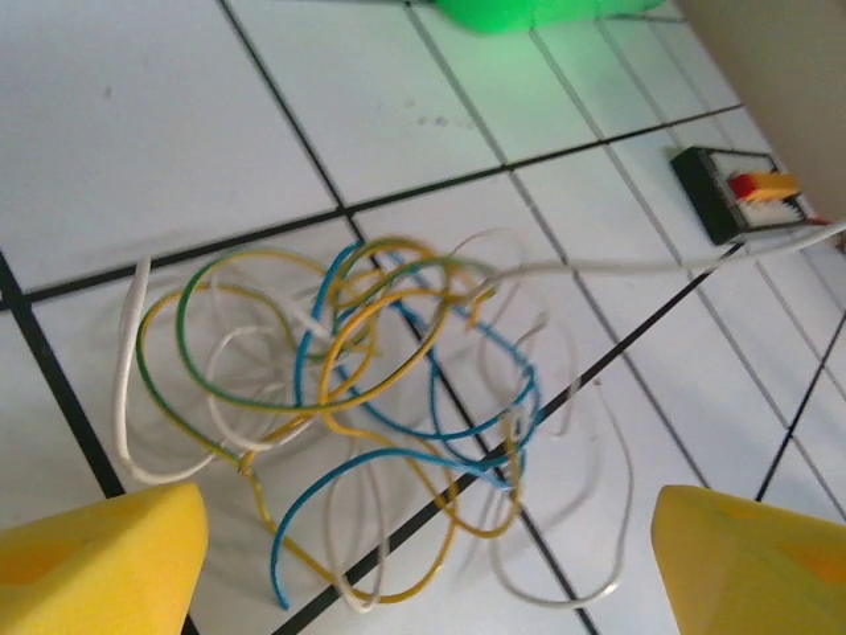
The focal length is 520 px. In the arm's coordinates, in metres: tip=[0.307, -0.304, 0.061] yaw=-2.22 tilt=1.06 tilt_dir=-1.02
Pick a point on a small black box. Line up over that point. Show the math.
Small black box: pixel (739, 192)
Where the gripper would land: (309, 539)
Error right in the image ≈ 0.270 m
Error up in the image ≈ 0.227 m
Image right, in the arm's axes = (cos(yaw), sin(yaw)) = (cos(-2.22), sin(-2.22)) = (-0.605, -0.797)
Image up, in the arm's axes = (-sin(yaw), cos(yaw)) = (0.797, -0.605)
Move = error right × image right + error up × image up = 0.270 × (-0.605, -0.797) + 0.227 × (0.797, -0.605) = (0.018, -0.353) m
New position = tip + move = (0.307, -0.304) + (0.018, -0.353) = (0.325, -0.657) m
Distance to move = √(0.018² + (-0.353)²) = 0.353 m
Lined up already (within 0.02 m)? 0.353 ≥ 0.02, so no
